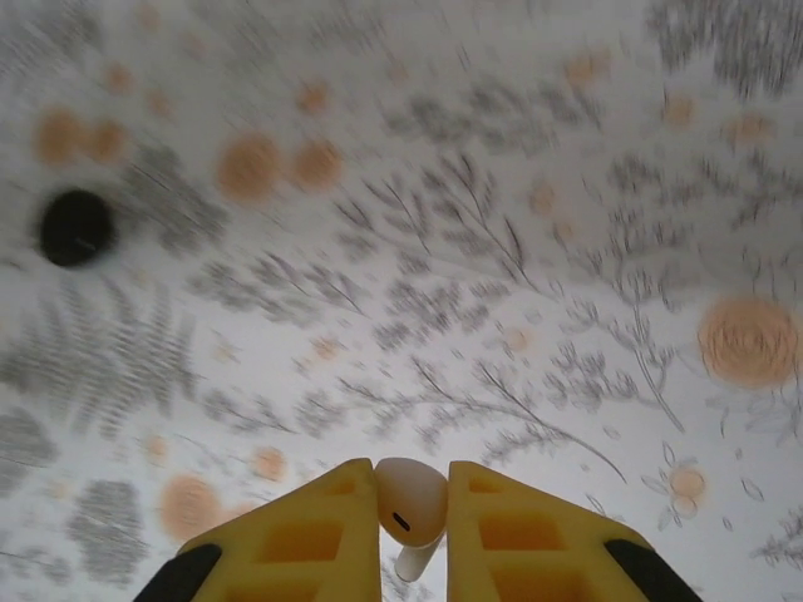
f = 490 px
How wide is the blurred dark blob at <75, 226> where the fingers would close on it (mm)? About 44 millimeters across.
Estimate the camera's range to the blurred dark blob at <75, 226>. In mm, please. About 283 millimeters from the camera.
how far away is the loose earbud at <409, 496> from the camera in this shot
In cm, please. 9 centimeters or so.
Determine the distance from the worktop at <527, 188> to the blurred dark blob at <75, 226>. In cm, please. About 26 centimeters.
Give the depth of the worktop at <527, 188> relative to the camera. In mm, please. I'd estimate 233 millimeters.
